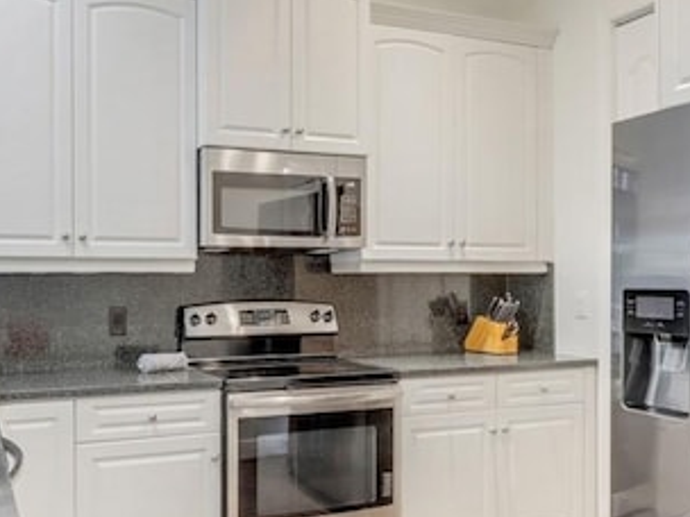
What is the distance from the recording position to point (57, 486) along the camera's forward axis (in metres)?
2.41

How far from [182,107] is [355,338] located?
1337mm

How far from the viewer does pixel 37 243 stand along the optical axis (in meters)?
2.67

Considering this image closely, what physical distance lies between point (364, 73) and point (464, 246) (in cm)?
92

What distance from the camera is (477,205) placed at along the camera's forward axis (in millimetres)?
3676

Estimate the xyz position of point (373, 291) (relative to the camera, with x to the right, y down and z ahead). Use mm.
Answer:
(125, 163, 3666)

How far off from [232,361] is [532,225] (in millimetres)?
1606

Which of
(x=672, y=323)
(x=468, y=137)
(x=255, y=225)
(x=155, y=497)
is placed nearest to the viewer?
(x=672, y=323)

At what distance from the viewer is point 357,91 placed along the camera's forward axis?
3295 mm

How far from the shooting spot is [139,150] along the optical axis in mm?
2875

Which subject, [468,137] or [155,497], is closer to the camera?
[155,497]

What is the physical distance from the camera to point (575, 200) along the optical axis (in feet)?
12.3

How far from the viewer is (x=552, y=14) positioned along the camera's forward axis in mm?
3922

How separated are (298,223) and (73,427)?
4.03 feet

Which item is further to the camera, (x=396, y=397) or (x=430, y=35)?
(x=430, y=35)

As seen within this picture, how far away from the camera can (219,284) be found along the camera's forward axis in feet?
10.8

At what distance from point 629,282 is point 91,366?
2.01m

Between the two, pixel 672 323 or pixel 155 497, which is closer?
pixel 672 323

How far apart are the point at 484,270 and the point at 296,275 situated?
921 mm

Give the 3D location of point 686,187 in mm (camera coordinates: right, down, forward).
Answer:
(905, -183, 2178)

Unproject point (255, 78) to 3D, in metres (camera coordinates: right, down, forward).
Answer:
(-0.36, -0.71, 3.06)

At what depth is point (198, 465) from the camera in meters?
2.65

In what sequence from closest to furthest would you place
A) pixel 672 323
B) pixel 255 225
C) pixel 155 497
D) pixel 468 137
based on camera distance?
1. pixel 672 323
2. pixel 155 497
3. pixel 255 225
4. pixel 468 137
